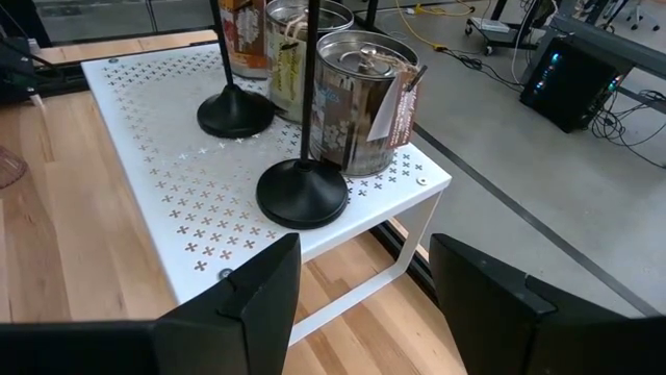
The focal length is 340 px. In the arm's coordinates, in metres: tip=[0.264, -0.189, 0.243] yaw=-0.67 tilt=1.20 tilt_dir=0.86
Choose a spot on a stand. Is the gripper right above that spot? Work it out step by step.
Stand: pixel (302, 186)
Spot straight below the gripper: below the picture
Error right in the picture ≈ -0.030 m
Error up in the picture ≈ 0.107 m
Picture right, in the arm's axes = (cos(yaw), sin(yaw)) = (cos(-0.67), sin(-0.67)) = (0.784, -0.621)
Picture up, in the arm's axes = (-sin(yaw), cos(yaw)) = (0.621, 0.784)
Move = error right × picture right + error up × picture up = -0.030 × (0.784, -0.621) + 0.107 × (0.621, 0.784) = (0.043, 0.103) m
Goal = tip + move = (0.264, -0.189) + (0.043, 0.103) = (0.307, -0.086) m
Length of the move = √(0.043² + 0.103²) = 0.112 m
Lined up (within 0.02 m)? 0.112 ≥ 0.02, so no
